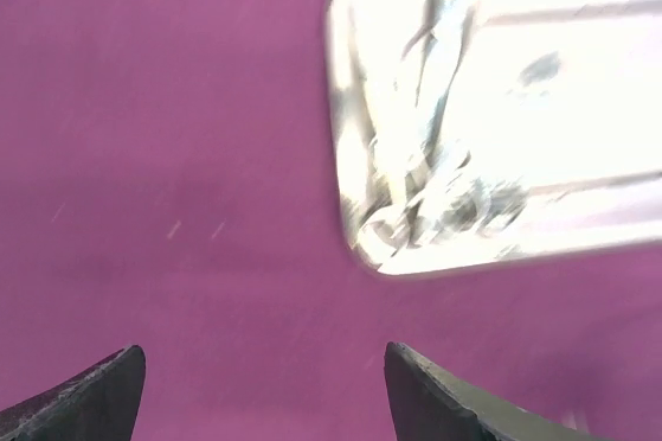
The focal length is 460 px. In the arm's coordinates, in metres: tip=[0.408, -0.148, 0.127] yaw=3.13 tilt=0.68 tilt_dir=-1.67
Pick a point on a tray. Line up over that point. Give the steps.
Tray: at (591, 106)
Where the gripper would land: (258, 287)
Error right in the image ≈ 0.184 m
Error up in the image ≈ 0.100 m
Image right, in the arm's axes = (cos(yaw), sin(yaw)) = (cos(3.13), sin(3.13)) = (-1.000, 0.012)
Image up, in the arm's axes = (-sin(yaw), cos(yaw)) = (-0.012, -1.000)
Move = error right · image right + error up · image up = 0.184 · (-1.000, 0.012) + 0.100 · (-0.012, -1.000) = (-0.185, -0.098) m
Goal = tip + move = (0.408, -0.148) + (-0.185, -0.098) = (0.223, -0.246) m
Length of the move = √((-0.185)² + (-0.098)²) = 0.209 m
Lined up before the move (within 0.02 m)? 0.209 ≥ 0.02, so no
